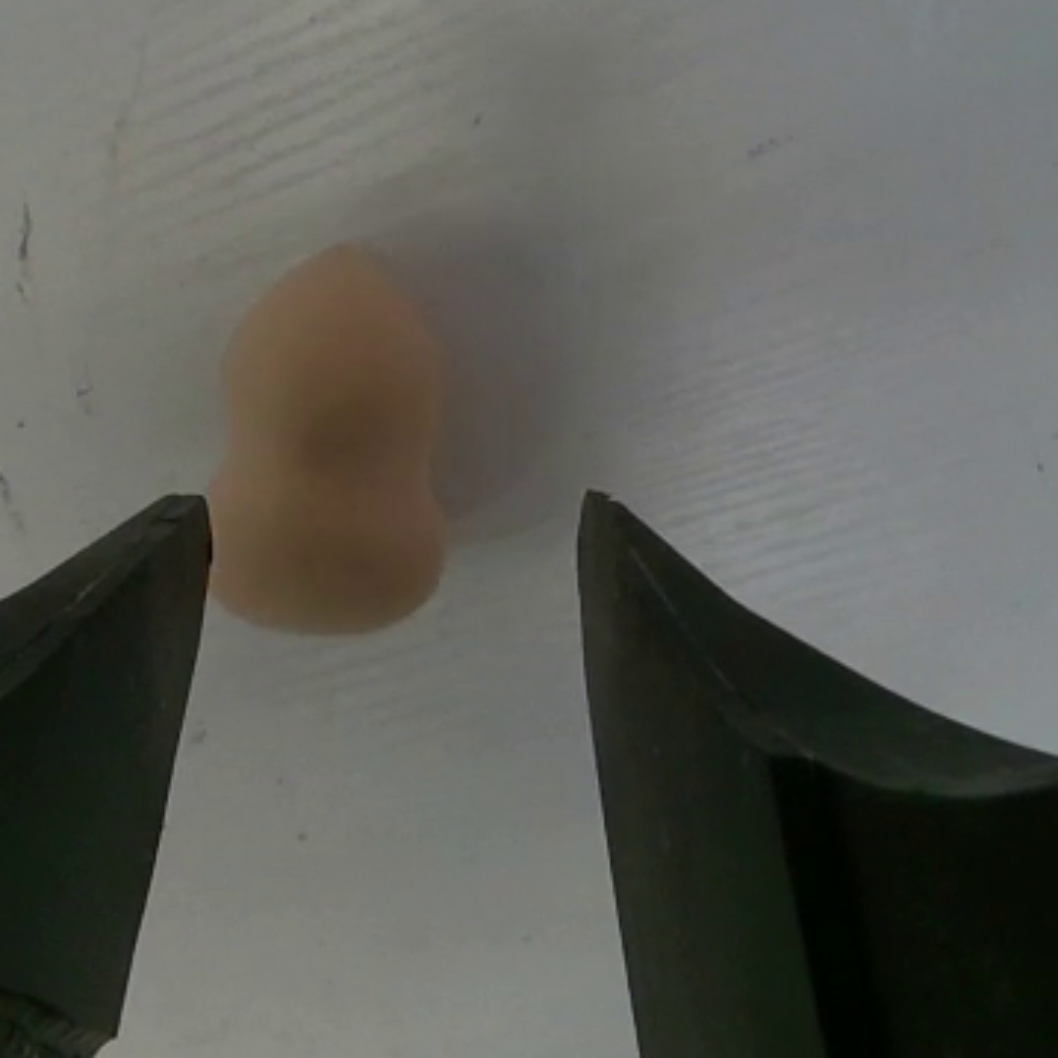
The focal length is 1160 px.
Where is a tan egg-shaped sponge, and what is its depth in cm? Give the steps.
Pixel: (325, 514)
Edges: (327, 251), (327, 632)
Size in pixels = 632 − 251 = 381 px
Physical size ≈ 5.6 cm
Depth = focal length × physical size / size in pixels = 1160 × 5.6 / 381 = 17.0 cm
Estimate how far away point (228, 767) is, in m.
0.211
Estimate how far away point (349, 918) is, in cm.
21.8
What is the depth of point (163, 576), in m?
0.128
